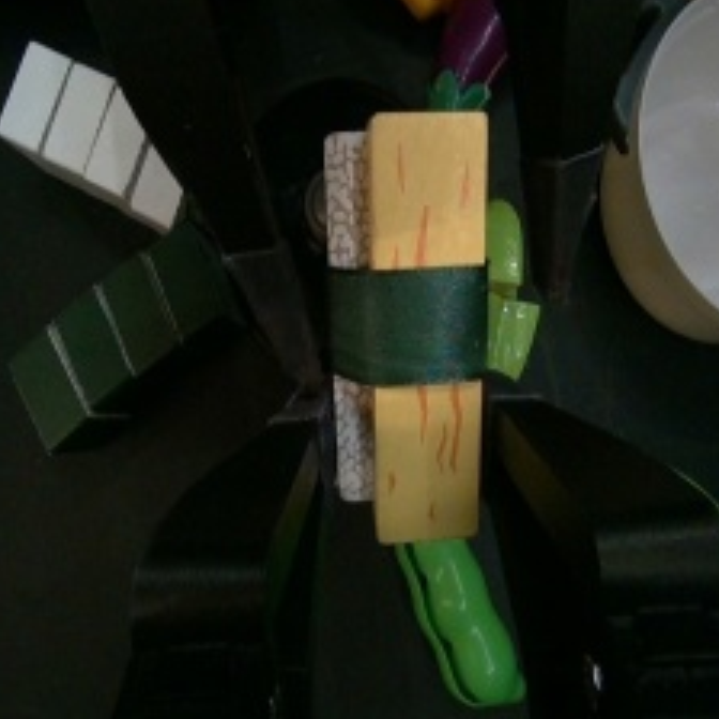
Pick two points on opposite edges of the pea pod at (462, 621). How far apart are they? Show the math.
Physical size ≈ 2.8 cm
Edges: (428, 636), (493, 608)
Size in the image = sqrt((493 - 428)^2 + (636 - 608)^2) = 71 px
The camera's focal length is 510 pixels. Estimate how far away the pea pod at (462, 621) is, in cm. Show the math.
Distance from the camera = focal length * physical size / size in the image = 510 * 2.8 / 71 = 20.1 cm
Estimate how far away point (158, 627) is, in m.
0.07
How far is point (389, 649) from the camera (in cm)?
22.6
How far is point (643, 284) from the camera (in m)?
0.22
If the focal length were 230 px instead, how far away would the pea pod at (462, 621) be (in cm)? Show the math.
Distance from the camera = focal length * physical size / size in the image = 230 * 2.8 / 71 = 9.1 cm
